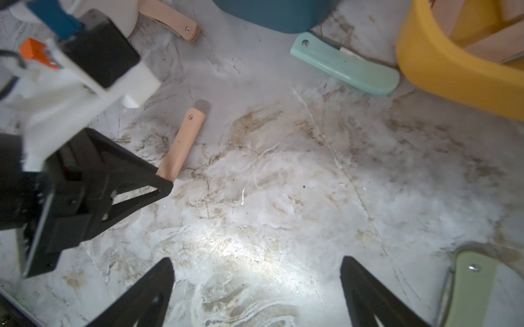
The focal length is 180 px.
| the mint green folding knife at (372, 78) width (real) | 3 cm. |
